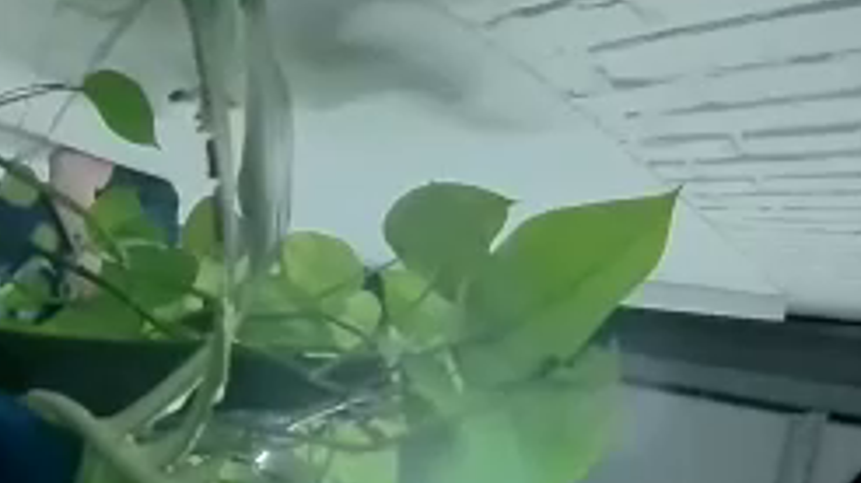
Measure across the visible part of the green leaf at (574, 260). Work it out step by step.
Physical size ≈ 19.0 cm
Edge pixels: (466, 370), (636, 199)
Size in pixels = √((636 - 466)² + (370 - 199)²) = 241 px
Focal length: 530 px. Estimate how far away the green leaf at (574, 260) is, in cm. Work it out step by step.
Distance from the camera = focal length × physical size / size in pixels = 530 × 19.0 / 241 = 41.8 cm
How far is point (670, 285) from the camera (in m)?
1.599
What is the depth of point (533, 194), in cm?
83.7
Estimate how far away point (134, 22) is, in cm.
47.1
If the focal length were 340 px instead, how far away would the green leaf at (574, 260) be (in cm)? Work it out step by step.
Distance from the camera = focal length × physical size / size in pixels = 340 × 19.0 / 241 = 26.8 cm
